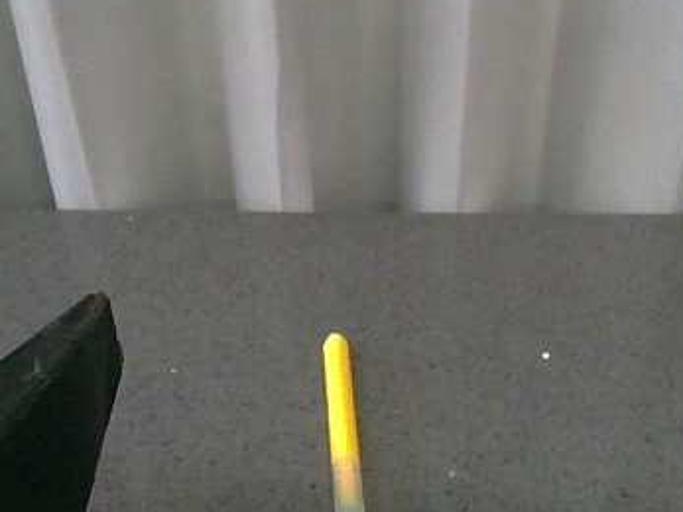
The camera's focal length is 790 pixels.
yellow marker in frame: YES
